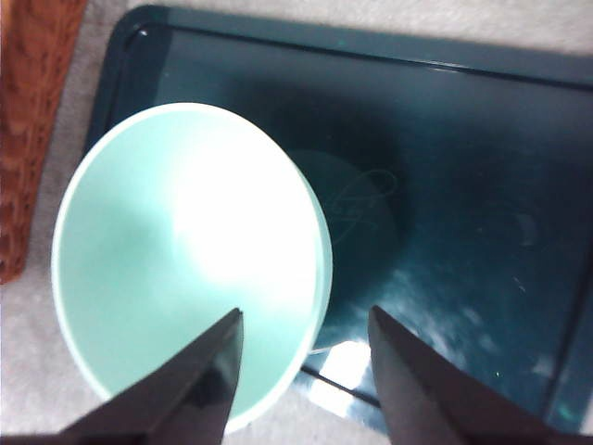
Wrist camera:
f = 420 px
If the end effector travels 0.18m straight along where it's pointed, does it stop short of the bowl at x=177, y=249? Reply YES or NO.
NO.

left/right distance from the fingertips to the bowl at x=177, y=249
Left 0.063m.

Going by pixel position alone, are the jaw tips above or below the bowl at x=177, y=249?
Below.

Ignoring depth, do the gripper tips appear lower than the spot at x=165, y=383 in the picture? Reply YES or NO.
NO.

